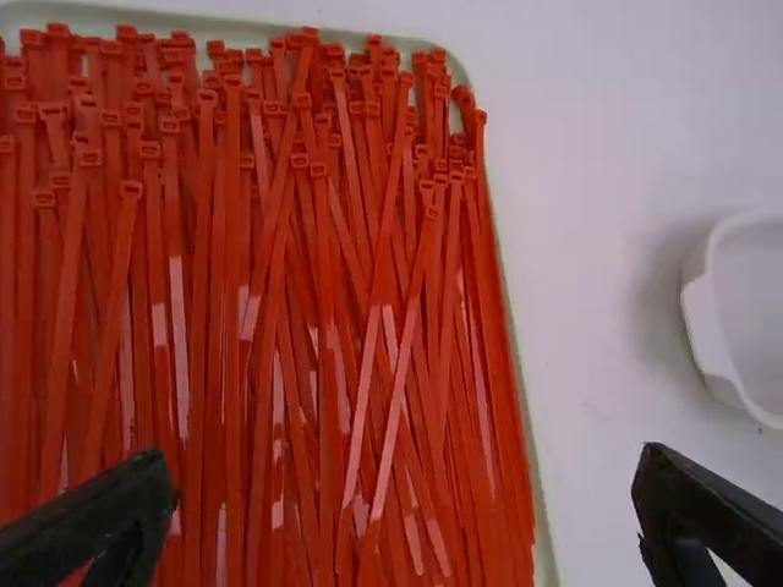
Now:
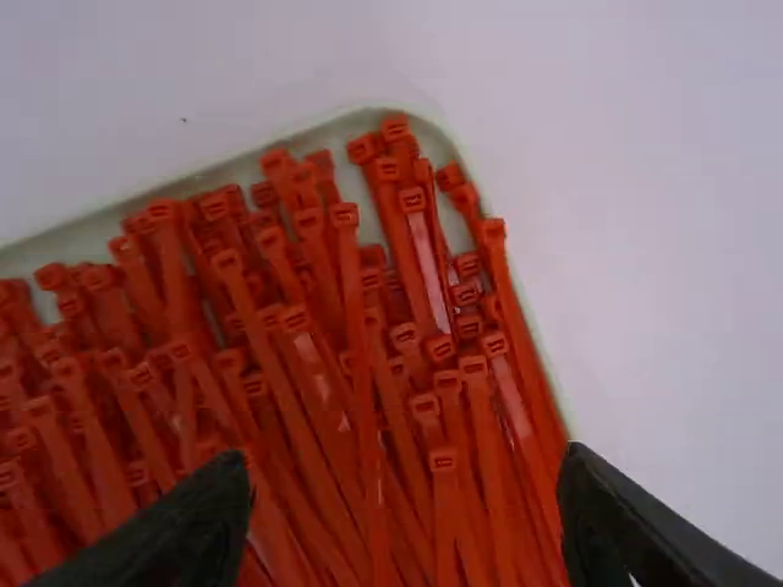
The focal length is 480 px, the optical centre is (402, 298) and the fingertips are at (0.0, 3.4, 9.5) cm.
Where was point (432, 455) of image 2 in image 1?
[427, 209]
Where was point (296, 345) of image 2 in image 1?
[365, 127]
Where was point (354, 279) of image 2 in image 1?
[403, 111]
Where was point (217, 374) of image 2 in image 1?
[314, 125]
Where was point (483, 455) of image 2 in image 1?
[452, 223]
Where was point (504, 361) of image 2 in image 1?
[472, 184]
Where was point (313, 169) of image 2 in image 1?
[395, 52]
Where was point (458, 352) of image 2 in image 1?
[447, 173]
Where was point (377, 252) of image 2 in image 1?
[414, 111]
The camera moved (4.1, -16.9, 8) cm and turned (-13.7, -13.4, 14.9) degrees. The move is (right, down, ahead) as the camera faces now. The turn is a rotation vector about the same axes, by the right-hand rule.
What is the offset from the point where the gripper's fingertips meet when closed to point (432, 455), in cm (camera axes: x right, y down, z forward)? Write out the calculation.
In image 1: (427, 209)
Lens distortion: small
With the camera's turn undone = (427, 209) rotated by (13.7, 13.4, -14.9) degrees = (506, 58)
Shift in y = 58 - 455 = -397 px
Pixels from centre = 58 - 298 = -240 px
Depth = (focal length * move down - pixels from centre * move ahead) / shift = (480 * (-16.9) - (-240) * 8) / (-397) = (-8112 - (-1920)) / (-397) = -6192 / (-397) = 15.6 cm
Right of the camera = (x - centre x) * depth / focal length = (432 - 402) * 15.6 / 480 = 1.0 cm
Down from the camera = (y - centre y) * depth / focal length = (455 - 298) * 15.6 / 480 = 5.1 cm
Offset = (right, down, depth) - fingertips = (1.0, 5.1, 15.6) - (0.0, 3.4, 9.5) = (1.0, 1.7, 6.1) cm
Between the fingers? no
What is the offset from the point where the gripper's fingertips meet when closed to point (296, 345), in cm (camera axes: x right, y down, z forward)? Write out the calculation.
In image 1: (365, 127)
Lens distortion: small
With the camera's turn undone = (365, 127) rotated by (13.7, 13.4, -14.9) degrees = (415, -13)
Shift in y = -13 - 345 = -358 px
Pixels from centre = -13 - 298 = -311 px
Depth = (focal length * move down - pixels from centre * move ahead) / shift = (480 * (-16.9) - (-311) * 8) / (-358) = (-8112 - (-2488)) / (-358) = -5624 / (-358) = 15.7 cm
Right of the camera = (x - centre x) * depth / focal length = (296 - 402) * 15.7 / 480 = -3.5 cm
Down from the camera = (y - centre y) * depth / focal length = (345 - 298) * 15.7 / 480 = 1.5 cm
Offset = (right, down, depth) - fingertips = (-3.5, 1.5, 15.7) - (0.0, 3.4, 9.5) = (-3.5, -1.9, 6.2) cm
Between the fingers? no
